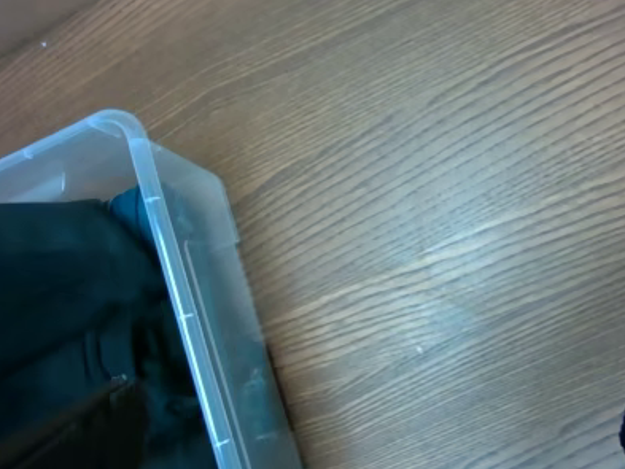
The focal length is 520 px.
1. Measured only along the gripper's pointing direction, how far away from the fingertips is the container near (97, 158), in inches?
Roughly 11.6 inches.
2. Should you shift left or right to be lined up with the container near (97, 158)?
Left.
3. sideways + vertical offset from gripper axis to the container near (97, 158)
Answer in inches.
8.6 inches left, then 1.9 inches down.
